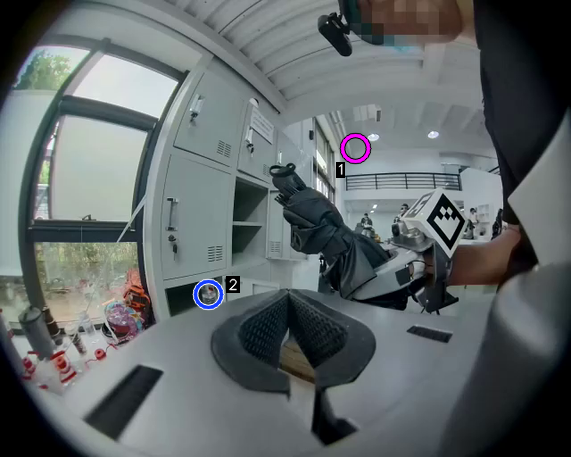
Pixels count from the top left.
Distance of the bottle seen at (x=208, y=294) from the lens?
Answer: 1.8 ft
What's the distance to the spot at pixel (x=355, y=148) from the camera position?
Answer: 18.4 ft
